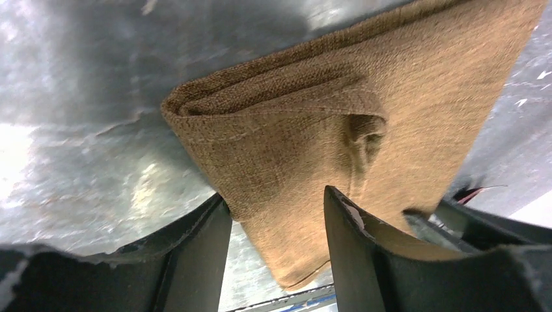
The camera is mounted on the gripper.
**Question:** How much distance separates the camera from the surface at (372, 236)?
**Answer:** approx. 8.3 cm

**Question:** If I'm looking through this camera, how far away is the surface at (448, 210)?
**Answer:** approx. 25.1 cm

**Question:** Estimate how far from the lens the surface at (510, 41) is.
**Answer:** approx. 12.5 cm

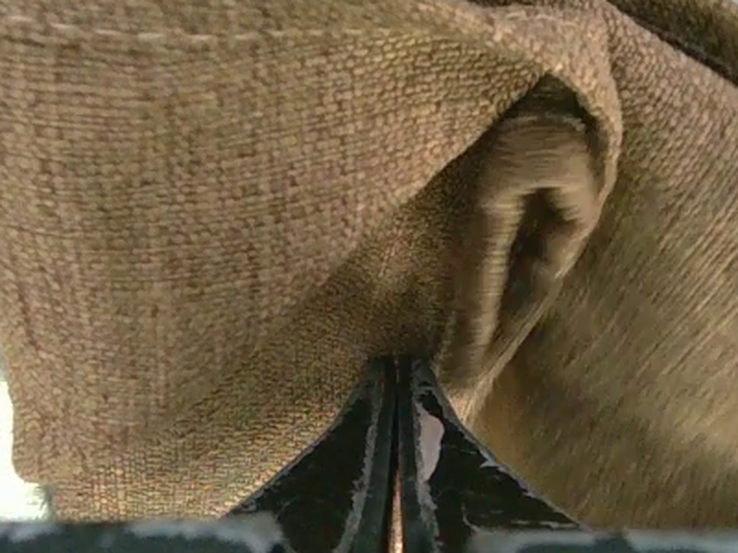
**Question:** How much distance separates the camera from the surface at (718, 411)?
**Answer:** approx. 13.0 cm

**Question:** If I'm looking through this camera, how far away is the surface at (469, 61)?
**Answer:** approx. 9.6 cm

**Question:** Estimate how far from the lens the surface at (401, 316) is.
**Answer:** approx. 13.0 cm

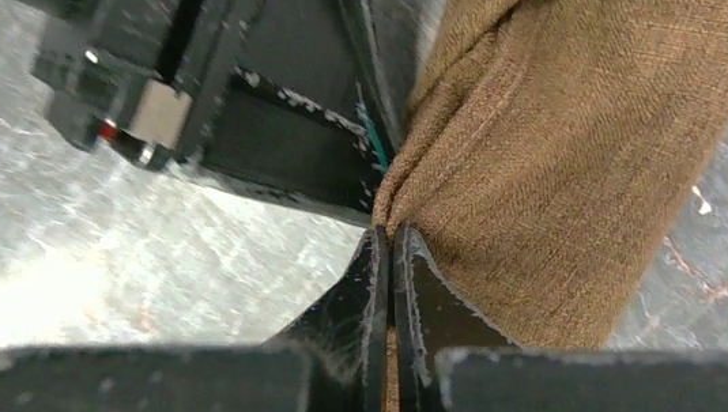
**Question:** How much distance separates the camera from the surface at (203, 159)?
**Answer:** approx. 12.0 cm

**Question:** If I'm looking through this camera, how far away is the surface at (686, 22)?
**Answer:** approx. 13.7 cm

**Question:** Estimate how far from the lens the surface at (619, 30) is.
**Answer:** approx. 14.3 cm

